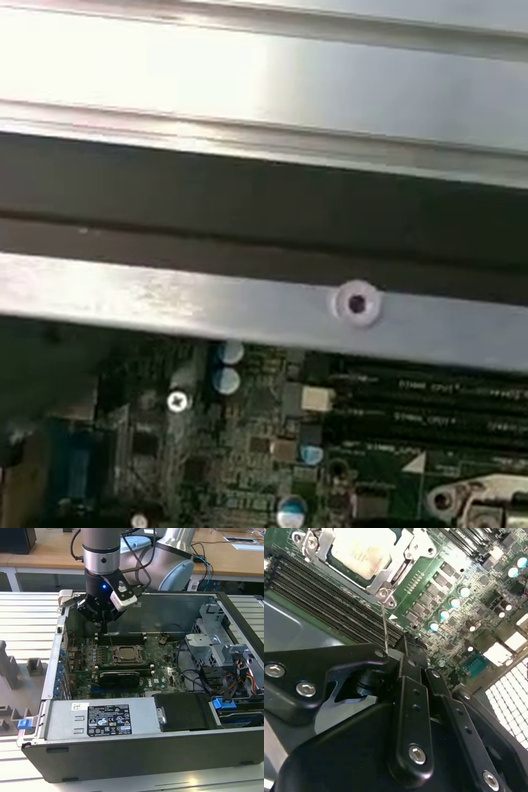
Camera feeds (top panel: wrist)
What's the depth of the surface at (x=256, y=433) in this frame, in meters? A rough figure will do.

0.22 m

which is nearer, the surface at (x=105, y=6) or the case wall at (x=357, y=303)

The case wall at (x=357, y=303)

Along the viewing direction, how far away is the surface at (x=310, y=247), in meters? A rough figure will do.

0.08 m

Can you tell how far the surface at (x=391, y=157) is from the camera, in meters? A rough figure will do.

0.25 m

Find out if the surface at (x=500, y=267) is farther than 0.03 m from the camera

Yes

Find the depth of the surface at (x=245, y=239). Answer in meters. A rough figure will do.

0.08 m

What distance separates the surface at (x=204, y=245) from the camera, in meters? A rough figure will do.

0.08 m

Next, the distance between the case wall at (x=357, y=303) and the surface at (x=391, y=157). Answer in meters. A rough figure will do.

0.18 m

